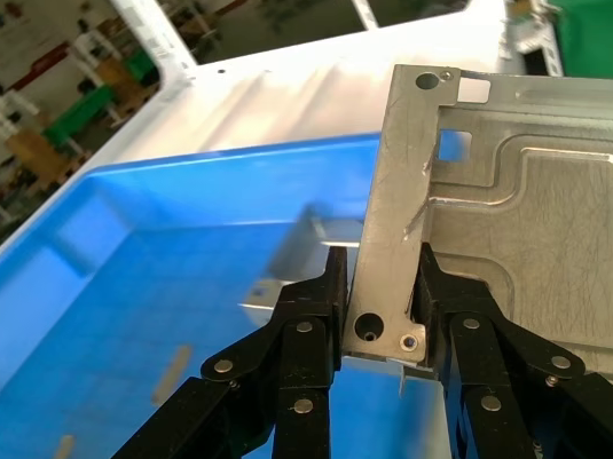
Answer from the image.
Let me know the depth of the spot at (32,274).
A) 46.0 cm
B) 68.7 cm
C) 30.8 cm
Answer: A
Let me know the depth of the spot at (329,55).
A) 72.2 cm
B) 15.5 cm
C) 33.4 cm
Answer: A
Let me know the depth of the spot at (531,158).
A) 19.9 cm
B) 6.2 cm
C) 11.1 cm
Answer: A
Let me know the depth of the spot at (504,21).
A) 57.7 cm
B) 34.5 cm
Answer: A
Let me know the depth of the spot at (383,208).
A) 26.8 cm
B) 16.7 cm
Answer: B
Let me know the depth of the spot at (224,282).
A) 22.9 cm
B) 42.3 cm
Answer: B
